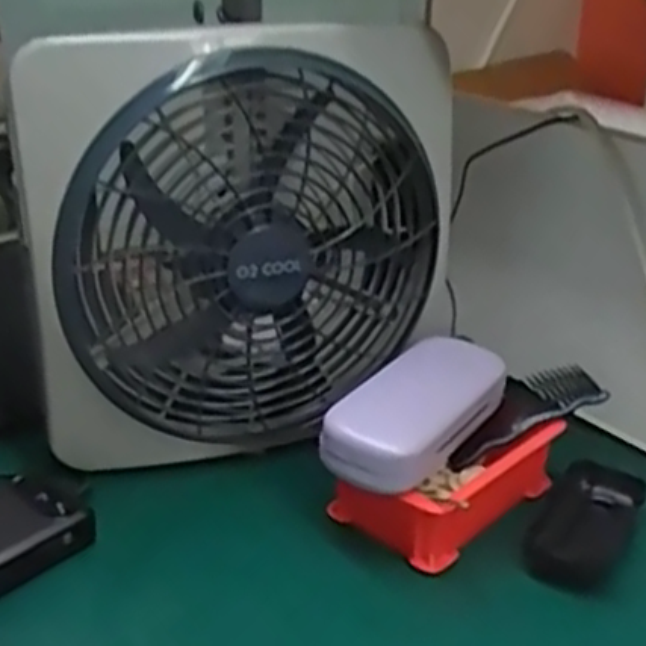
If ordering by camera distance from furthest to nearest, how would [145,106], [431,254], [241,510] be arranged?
[431,254]
[241,510]
[145,106]

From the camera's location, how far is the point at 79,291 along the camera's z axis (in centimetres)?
60.8

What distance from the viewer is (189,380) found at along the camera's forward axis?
0.66 m

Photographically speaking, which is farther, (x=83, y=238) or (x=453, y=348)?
(x=453, y=348)

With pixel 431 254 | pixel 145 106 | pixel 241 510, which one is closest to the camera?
pixel 145 106

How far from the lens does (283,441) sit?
2.345 ft

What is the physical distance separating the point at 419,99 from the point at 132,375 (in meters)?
0.27

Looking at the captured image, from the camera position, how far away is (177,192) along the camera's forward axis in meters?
0.59

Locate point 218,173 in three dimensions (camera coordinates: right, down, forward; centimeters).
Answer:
(-6.6, -9.5, 59.6)

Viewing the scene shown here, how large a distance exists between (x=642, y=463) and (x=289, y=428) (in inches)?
9.91

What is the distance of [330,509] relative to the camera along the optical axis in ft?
2.06

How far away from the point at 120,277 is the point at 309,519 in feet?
0.66

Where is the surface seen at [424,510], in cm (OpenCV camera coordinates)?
(6.0, 11.1, 56.2)

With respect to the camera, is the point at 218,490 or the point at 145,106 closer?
the point at 145,106

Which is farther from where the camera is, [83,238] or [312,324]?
[312,324]

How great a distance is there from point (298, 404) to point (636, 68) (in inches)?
85.13

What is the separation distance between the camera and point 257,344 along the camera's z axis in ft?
2.17

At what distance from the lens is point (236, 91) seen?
596mm

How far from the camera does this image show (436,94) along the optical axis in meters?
0.65

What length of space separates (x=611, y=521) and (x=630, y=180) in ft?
0.77

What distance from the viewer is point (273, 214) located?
61.1cm

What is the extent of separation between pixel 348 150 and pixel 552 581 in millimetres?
307

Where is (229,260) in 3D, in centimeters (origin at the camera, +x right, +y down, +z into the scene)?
(-6.1, -4.0, 61.2)
